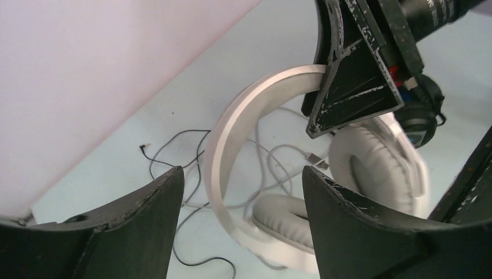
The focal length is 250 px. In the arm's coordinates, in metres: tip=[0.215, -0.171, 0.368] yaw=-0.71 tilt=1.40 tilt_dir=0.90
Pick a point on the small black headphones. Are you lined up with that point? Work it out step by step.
Small black headphones: at (417, 115)
Spot straight below the gripper: (271, 209)
Offset right in the picture: about 0.230 m
Offset up in the picture: about 0.179 m
Picture right, in the arm's axes = (cos(yaw), sin(yaw)) = (cos(-0.71), sin(-0.71)) = (0.758, -0.652)
Picture up, in the arm's axes = (-sin(yaw), cos(yaw)) = (0.652, 0.758)
Move = offset right * picture right + offset up * picture up = 0.230 * (0.758, -0.652) + 0.179 * (0.652, 0.758) = (0.291, -0.014) m
Goal = tip + move = (0.215, -0.171) + (0.291, -0.014) = (0.506, -0.185) m
Length of the move = sqrt(0.291^2 + (-0.014)^2) = 0.291 m
Lined up (within 0.02 m)? 0.291 >= 0.02, so no
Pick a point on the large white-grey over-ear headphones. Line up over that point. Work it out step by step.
Large white-grey over-ear headphones: at (378, 167)
Spot straight below the gripper: (271, 209)
Offset right in the picture: about 0.095 m
Offset up in the picture: about 0.024 m
Picture right, in the arm's axes = (cos(yaw), sin(yaw)) = (cos(-0.71), sin(-0.71)) = (0.758, -0.652)
Picture up, in the arm's axes = (-sin(yaw), cos(yaw)) = (0.652, 0.758)
Move = offset right * picture right + offset up * picture up = 0.095 * (0.758, -0.652) + 0.024 * (0.652, 0.758) = (0.088, -0.044) m
Goal = tip + move = (0.215, -0.171) + (0.088, -0.044) = (0.303, -0.215) m
Length of the move = sqrt(0.088^2 + (-0.044)^2) = 0.098 m
Already lined up (within 0.02 m)? 0.098 >= 0.02, so no
